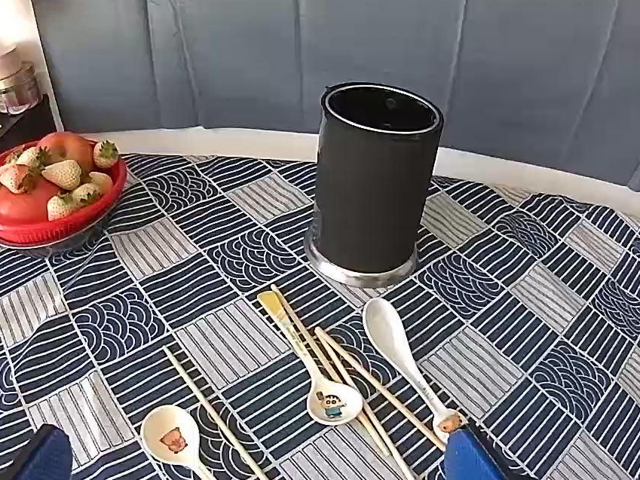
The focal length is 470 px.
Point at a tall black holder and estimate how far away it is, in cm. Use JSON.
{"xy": [380, 136], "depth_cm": 32.7}
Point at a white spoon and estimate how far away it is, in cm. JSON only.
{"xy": [166, 432], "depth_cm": 33.1}
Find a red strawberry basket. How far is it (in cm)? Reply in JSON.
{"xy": [24, 234], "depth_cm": 40.7}
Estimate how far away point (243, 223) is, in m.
0.498
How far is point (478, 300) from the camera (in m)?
0.417
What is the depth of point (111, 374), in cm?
37.2
